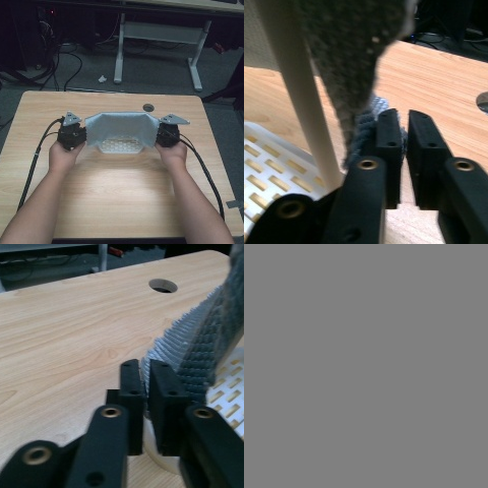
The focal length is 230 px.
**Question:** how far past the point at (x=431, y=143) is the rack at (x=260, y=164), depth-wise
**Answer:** 12.1 centimeters

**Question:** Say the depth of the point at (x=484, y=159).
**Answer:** 19.5 centimeters

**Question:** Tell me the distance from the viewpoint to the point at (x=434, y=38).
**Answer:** 173.2 centimeters

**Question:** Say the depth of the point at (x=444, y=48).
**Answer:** 161.1 centimeters

